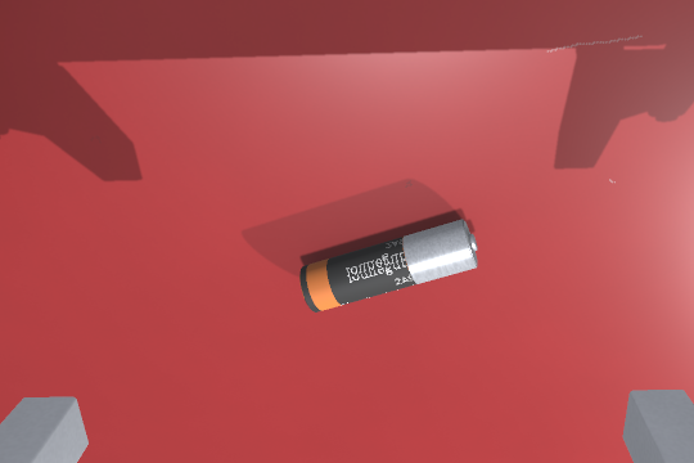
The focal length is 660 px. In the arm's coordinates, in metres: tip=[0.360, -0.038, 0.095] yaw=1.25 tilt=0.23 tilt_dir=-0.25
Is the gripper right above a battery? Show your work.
Battery: at (388, 266)
Going straight down, the gripper lands at: (363, 175)
Gap right in the picture ≈ 0.006 m
Gap up in the picture ≈ -0.022 m
Picture right, in the arm's axes = (cos(yaw), sin(yaw)) = (cos(1.25), sin(1.25)) = (0.315, 0.949)
Picture up, in the arm's axes = (-sin(yaw), cos(yaw)) = (-0.949, 0.315)
Move = gap right × picture right + gap up × picture up = 0.006 × (0.315, 0.949) + (-0.022) × (-0.949, 0.315) = (0.023, -0.001) m
New position = tip + move = (0.360, -0.038) + (0.023, -0.001) = (0.383, -0.039) m
Length of the move = √(0.023² + (-0.001)²) = 0.023 m
Lined up (within 0.02 m)? 0.023 ≥ 0.02, so no
